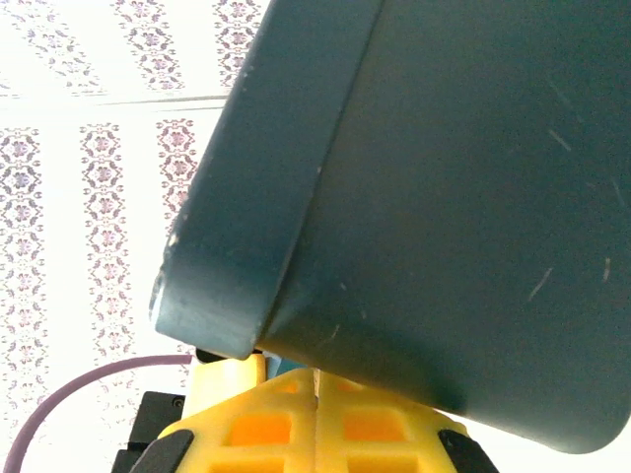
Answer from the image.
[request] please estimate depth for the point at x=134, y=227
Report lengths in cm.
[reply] 69.9 cm.
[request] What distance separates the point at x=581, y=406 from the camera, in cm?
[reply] 6.5 cm.
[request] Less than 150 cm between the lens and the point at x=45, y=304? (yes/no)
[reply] Yes.
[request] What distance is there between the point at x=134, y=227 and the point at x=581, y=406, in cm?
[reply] 73.8 cm.
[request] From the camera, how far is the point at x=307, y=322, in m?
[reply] 0.062 m.
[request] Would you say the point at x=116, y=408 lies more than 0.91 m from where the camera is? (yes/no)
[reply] No.
